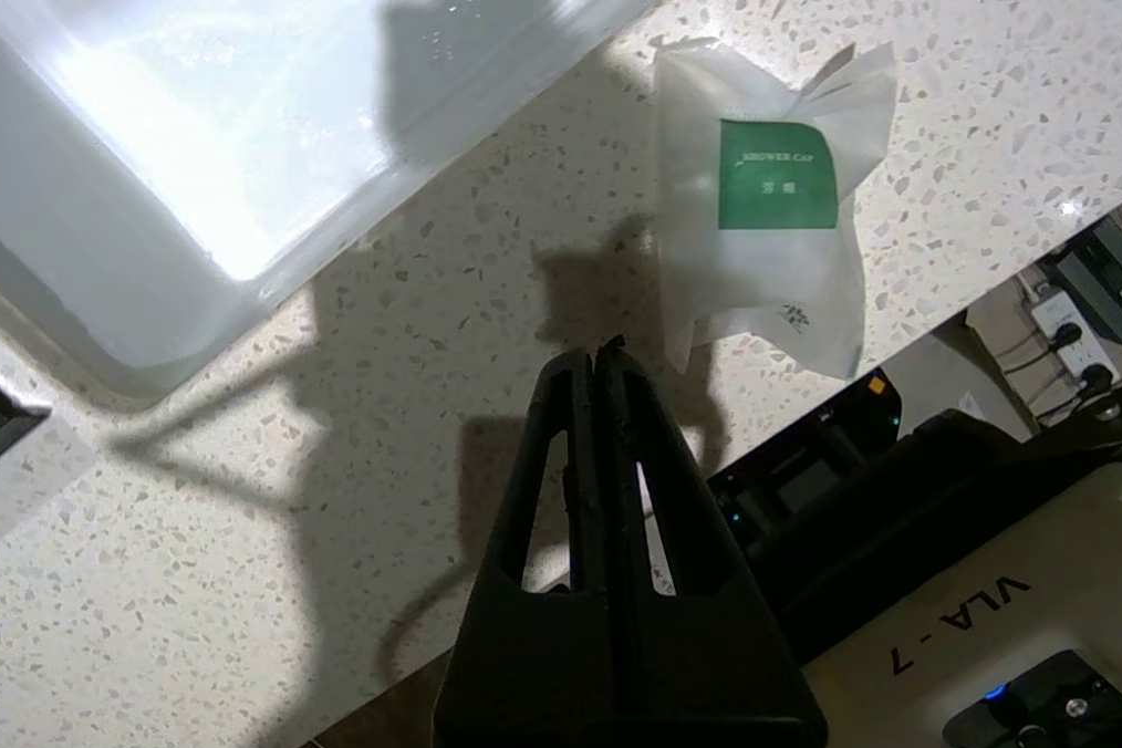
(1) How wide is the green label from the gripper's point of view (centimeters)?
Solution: 2.8 centimeters
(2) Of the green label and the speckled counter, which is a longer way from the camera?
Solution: the speckled counter
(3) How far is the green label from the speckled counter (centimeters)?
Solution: 22.2 centimeters
